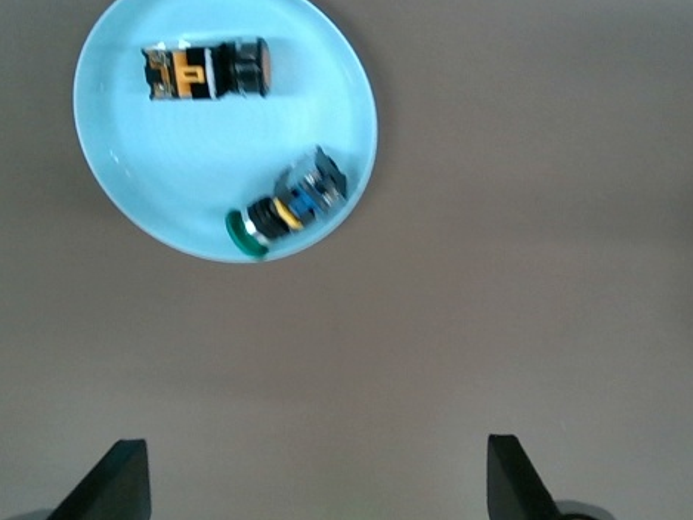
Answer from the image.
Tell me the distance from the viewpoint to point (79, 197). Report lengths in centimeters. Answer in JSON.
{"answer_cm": 39.6}
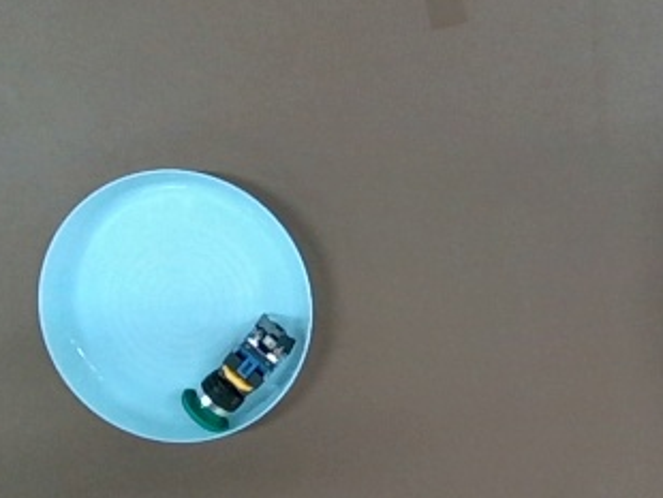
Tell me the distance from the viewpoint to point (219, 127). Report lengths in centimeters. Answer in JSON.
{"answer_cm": 56.1}
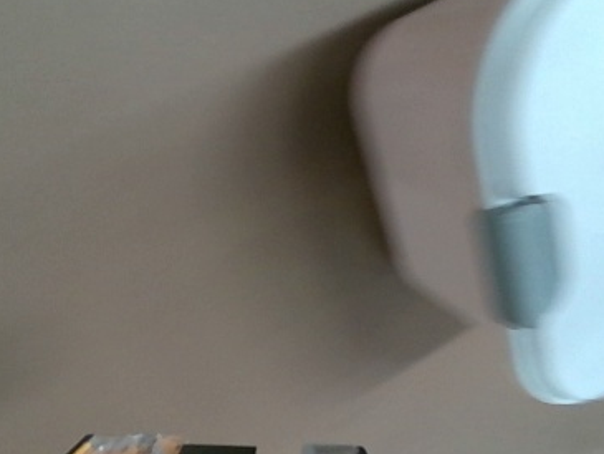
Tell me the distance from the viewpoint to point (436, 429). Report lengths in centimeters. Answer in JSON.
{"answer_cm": 53.8}
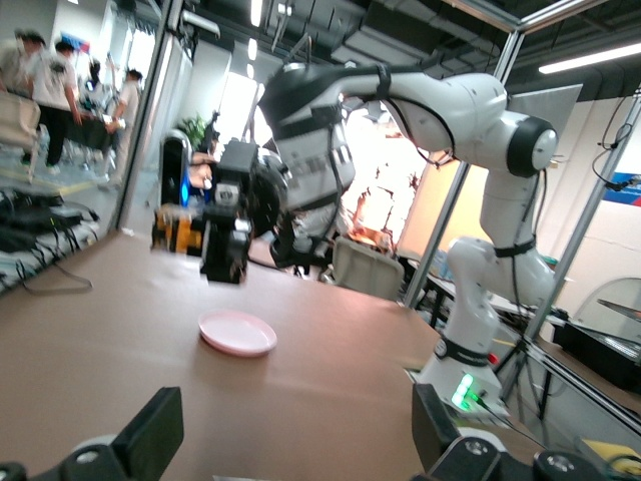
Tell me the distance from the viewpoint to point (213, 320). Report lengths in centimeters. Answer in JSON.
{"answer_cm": 94.1}
